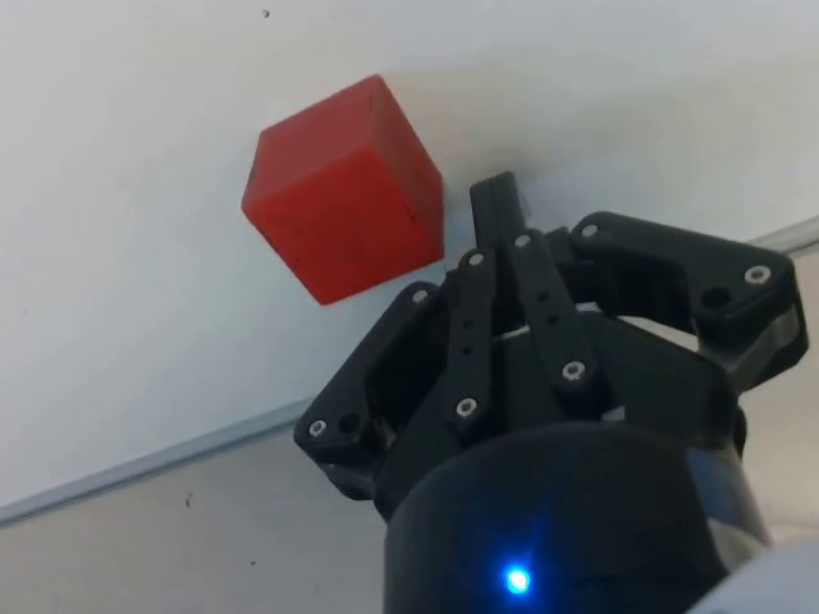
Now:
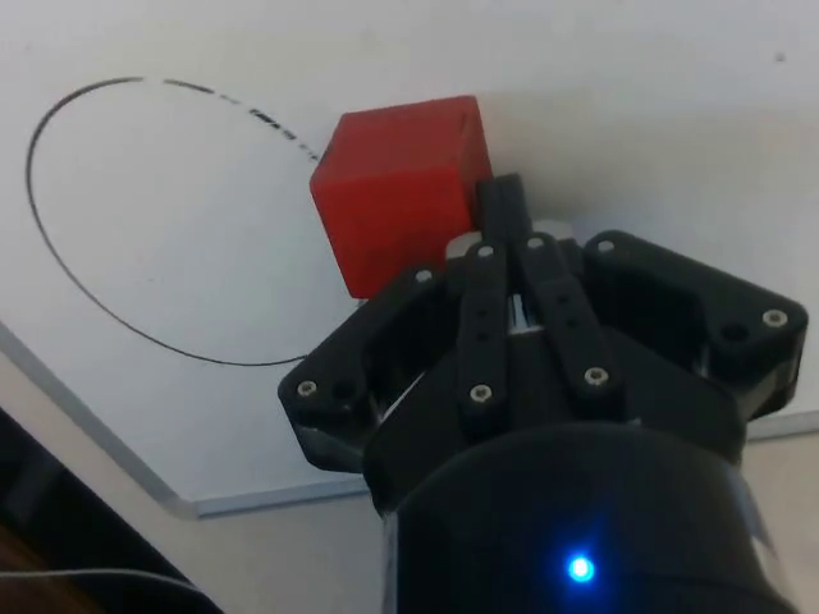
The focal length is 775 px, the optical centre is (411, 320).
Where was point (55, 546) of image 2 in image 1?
out of view
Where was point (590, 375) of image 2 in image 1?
moved
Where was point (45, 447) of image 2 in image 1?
out of view
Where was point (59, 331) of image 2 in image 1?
out of view
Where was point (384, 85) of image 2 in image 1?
out of view
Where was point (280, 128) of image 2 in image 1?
out of view
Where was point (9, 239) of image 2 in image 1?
out of view
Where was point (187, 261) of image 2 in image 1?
out of view
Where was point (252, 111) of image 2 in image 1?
out of view
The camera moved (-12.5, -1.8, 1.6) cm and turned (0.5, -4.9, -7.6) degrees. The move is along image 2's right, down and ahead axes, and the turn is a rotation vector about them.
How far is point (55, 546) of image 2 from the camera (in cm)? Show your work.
In image 1: out of view, so can't triangulate
Estimated depth ~ 69.3 cm
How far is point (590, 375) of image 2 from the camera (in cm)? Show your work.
In image 1: it moved, so can't triangulate
Estimated depth ~ 14.7 cm
